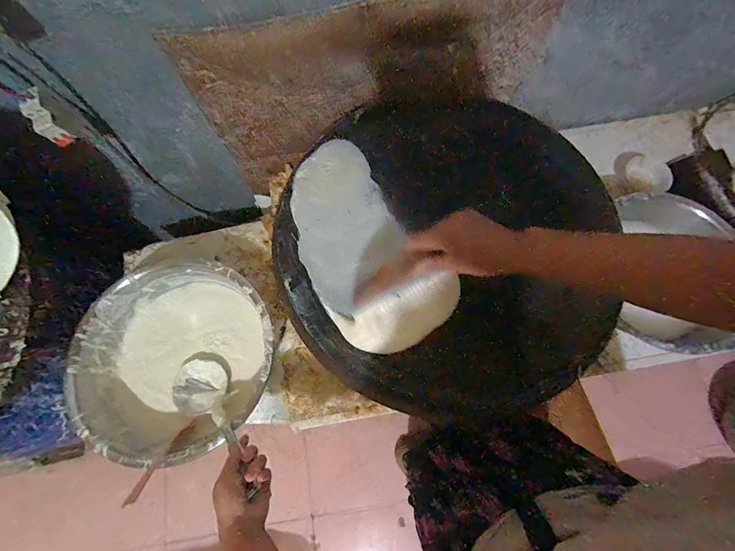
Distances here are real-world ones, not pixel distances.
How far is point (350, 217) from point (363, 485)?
1096 millimetres

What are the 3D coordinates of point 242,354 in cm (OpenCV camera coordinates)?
(-27.5, 17.4, 75.4)

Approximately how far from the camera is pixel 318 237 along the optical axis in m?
0.538

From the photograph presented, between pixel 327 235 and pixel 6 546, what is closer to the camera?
pixel 327 235

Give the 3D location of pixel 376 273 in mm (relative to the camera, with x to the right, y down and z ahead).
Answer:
(12, -2, 482)

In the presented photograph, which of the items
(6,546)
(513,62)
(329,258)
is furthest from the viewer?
(6,546)

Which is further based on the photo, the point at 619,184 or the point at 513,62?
the point at 619,184

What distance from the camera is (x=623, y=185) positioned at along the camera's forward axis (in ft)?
2.888

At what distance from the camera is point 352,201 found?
1.803 ft

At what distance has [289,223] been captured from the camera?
0.546 metres

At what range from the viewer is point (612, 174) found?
0.890 meters

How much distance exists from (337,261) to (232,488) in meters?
0.355

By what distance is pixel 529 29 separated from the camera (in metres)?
0.621

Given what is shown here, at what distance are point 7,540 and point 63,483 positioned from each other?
19.9cm

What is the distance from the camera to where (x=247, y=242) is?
0.858 metres

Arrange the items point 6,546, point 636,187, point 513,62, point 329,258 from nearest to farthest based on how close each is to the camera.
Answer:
point 329,258, point 513,62, point 636,187, point 6,546

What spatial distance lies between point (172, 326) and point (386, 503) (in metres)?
0.977

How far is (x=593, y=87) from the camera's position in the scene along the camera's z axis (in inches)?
31.95

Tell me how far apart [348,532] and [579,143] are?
4.611 ft

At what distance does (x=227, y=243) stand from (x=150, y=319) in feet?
0.776

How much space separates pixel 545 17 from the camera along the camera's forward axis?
23.69 inches

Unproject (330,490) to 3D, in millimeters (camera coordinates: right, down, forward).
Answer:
(-132, 759, 1205)
